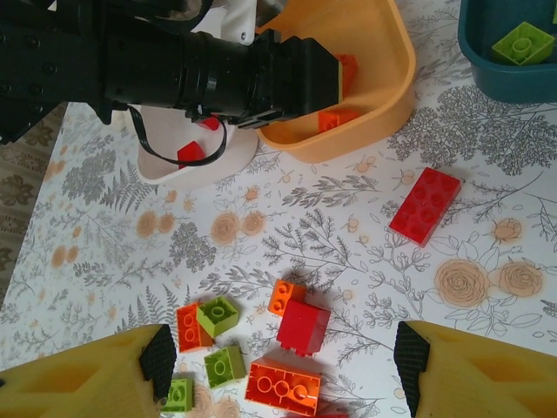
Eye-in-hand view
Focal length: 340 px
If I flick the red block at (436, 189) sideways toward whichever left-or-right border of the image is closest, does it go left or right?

right

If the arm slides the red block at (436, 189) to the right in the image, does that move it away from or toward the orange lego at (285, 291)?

away from

